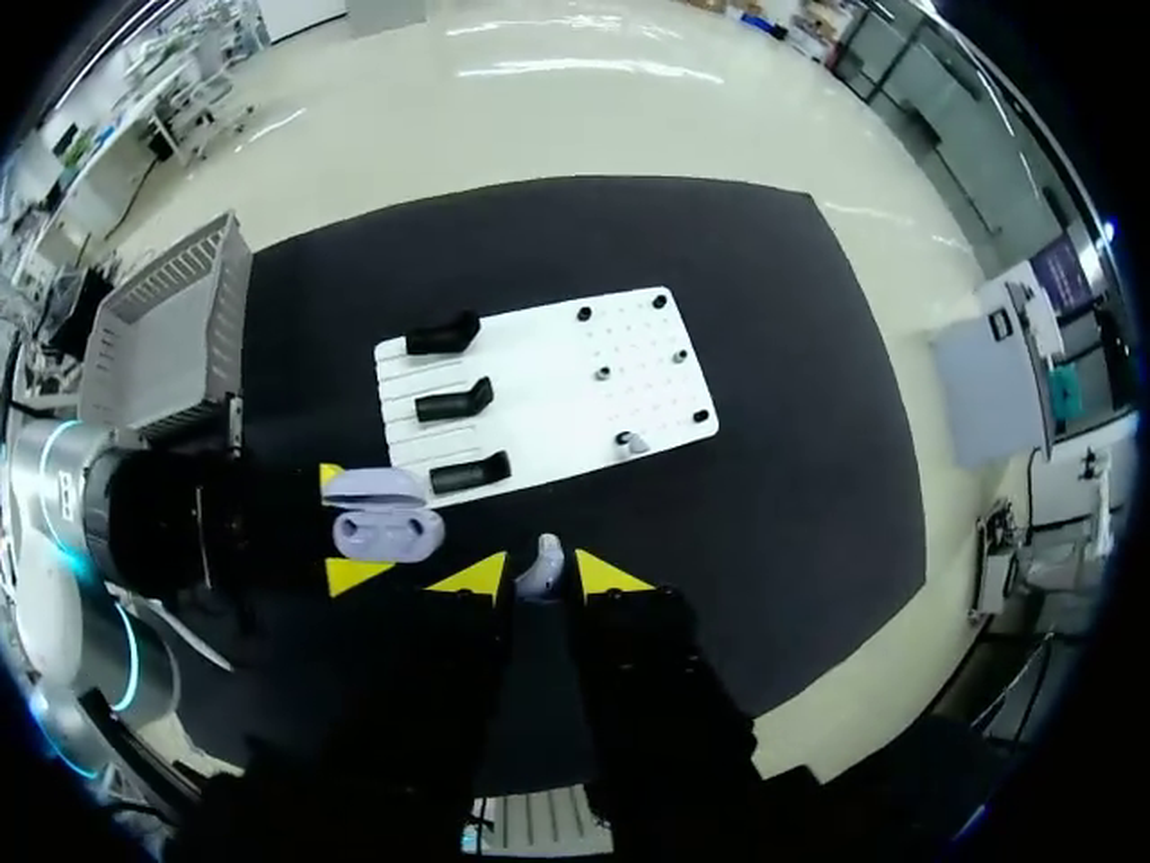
### Not the length, the width: how wide is the white board at pixel (557, 418)?
[A] 16.0 centimeters
[B] 30.3 centimeters
[A]

